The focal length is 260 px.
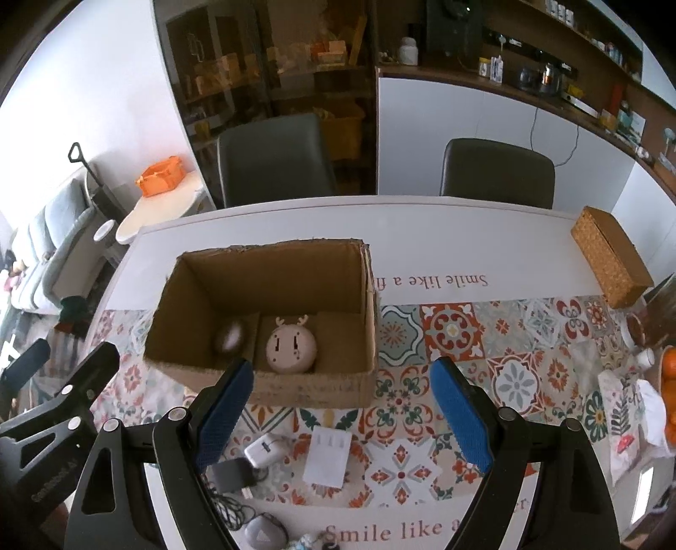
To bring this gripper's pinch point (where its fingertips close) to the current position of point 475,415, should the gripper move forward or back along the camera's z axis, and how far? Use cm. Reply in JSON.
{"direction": "back", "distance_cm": 5.8}

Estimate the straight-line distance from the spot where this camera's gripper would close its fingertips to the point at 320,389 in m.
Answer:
0.105

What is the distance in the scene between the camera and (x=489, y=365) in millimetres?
331

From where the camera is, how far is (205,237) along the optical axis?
53.9cm

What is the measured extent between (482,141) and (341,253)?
0.524 m

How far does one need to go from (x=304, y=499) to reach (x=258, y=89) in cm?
127.2

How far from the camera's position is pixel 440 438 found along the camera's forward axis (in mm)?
281

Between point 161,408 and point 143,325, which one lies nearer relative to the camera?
point 161,408

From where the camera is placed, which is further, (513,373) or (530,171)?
(530,171)

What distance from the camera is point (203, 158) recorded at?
101.7 cm

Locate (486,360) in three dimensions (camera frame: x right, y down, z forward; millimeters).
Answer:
(215, 103, 336)

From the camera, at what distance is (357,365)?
0.341 metres

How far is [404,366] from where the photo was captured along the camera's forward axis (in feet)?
1.133

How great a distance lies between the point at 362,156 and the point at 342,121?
8.17 inches

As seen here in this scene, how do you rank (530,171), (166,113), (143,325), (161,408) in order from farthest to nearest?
(166,113), (530,171), (143,325), (161,408)

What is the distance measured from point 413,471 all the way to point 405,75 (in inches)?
41.06

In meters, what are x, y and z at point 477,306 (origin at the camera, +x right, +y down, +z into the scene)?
(0.225, 0.025, 0.391)

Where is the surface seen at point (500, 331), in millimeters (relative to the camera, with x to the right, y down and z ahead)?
(254, 64, 361)

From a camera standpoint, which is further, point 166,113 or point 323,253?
point 166,113

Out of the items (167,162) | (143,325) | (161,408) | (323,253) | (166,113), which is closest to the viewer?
(323,253)

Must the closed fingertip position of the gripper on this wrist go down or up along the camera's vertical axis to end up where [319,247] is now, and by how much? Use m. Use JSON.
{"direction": "up", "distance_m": 0.084}

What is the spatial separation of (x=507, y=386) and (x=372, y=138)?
1.082 meters

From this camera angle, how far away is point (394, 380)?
0.334m

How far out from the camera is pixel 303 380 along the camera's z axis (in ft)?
0.632

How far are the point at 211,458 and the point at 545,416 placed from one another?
42.6 centimetres

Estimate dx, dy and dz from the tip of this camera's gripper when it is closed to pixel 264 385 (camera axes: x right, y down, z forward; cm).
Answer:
(-7.1, 4.8, 8.8)

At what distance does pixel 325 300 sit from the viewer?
359 mm
